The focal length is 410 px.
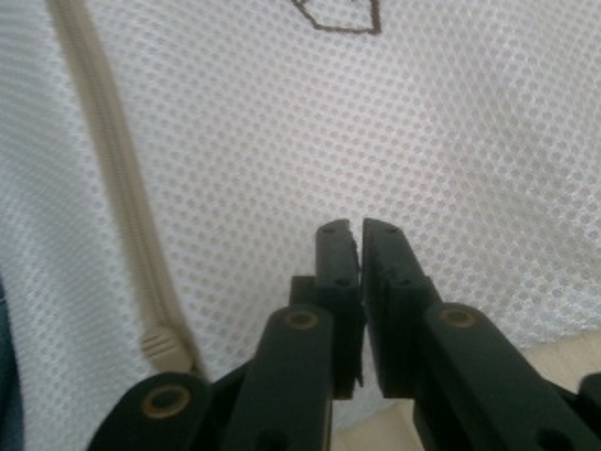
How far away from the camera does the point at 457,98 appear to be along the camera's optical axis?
0.471 feet

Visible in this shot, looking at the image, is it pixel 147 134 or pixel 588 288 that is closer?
pixel 588 288

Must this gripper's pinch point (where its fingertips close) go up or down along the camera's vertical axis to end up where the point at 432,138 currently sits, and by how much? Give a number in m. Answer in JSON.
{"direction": "up", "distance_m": 0.037}

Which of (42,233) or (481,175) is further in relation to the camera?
(42,233)

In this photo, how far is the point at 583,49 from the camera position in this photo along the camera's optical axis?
143 mm

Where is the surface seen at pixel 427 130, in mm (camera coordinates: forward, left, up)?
(143, -45, 34)

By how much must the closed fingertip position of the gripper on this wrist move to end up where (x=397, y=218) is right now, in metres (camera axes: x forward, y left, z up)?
(0.025, -0.019, 0.009)

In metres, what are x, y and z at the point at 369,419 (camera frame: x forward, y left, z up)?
(0.127, -0.022, -0.061)

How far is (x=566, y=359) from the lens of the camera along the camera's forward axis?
0.415 ft

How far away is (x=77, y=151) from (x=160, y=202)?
0.138 ft

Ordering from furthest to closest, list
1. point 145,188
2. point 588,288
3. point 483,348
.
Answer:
point 145,188
point 588,288
point 483,348

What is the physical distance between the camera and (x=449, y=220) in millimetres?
135

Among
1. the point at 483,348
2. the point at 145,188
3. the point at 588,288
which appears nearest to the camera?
the point at 483,348

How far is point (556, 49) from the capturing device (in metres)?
0.144

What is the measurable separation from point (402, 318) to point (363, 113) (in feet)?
0.310

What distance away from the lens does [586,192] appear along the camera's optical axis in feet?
0.425

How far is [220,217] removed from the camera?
145 mm

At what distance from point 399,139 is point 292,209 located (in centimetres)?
4.6

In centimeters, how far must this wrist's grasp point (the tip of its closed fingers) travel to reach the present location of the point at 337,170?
4.3

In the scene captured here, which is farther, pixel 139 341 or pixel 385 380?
pixel 139 341

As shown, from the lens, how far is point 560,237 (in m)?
0.131

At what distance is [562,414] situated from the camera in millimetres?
46

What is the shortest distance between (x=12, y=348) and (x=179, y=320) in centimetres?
12.7

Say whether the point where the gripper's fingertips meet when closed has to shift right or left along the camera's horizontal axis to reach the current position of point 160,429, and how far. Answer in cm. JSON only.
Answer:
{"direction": "left", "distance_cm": 3.1}

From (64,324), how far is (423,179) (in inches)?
5.61

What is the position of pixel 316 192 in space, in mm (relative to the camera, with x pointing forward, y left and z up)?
(145, -6, 12)

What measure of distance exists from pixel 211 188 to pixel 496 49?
0.376 ft
